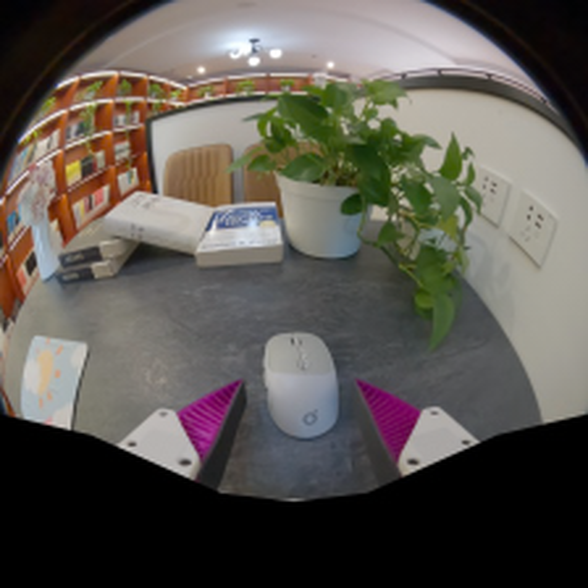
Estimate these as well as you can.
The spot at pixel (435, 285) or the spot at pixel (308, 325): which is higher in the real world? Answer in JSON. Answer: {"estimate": "spot at pixel (435, 285)"}
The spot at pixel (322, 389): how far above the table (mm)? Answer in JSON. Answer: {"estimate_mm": 35}
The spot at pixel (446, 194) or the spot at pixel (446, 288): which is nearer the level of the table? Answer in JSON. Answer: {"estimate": "spot at pixel (446, 288)"}
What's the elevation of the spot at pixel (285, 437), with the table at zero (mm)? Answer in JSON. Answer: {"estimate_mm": 0}
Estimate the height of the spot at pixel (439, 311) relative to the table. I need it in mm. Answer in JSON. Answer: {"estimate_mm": 48}
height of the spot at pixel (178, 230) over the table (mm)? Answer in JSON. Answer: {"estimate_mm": 51}
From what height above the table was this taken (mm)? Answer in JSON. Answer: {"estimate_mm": 205}
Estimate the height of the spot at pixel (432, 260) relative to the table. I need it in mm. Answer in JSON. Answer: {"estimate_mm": 72}
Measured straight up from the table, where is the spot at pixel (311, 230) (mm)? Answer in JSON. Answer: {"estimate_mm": 52}
